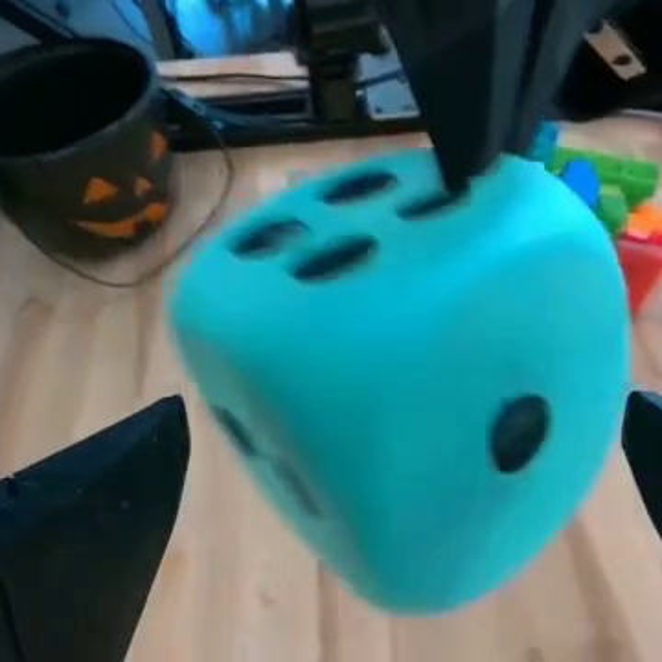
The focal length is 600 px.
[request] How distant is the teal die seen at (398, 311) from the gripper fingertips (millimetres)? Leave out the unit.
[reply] 22
